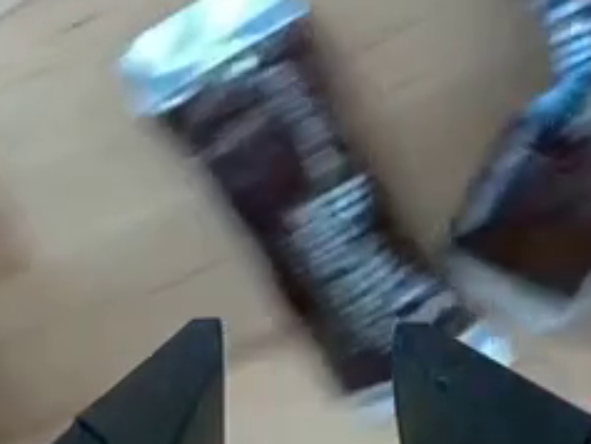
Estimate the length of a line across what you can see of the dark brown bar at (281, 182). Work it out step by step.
Actual size ~ 7.3 cm
Edges: (194, 2), (383, 392)
Size in pixels = sqrt((383 - 194)**2 + (392 - 2)**2) = 433 px
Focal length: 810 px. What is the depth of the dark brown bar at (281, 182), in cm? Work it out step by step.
Distance from the camera = focal length * actual size / size in pixels = 810 * 7.3 / 433 = 13.7 cm
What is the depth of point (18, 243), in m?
0.157
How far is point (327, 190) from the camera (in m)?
0.131
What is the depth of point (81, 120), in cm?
14.6
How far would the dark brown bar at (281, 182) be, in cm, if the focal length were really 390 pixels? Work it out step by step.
Distance from the camera = focal length * actual size / size in pixels = 390 * 7.3 / 433 = 6.6 cm
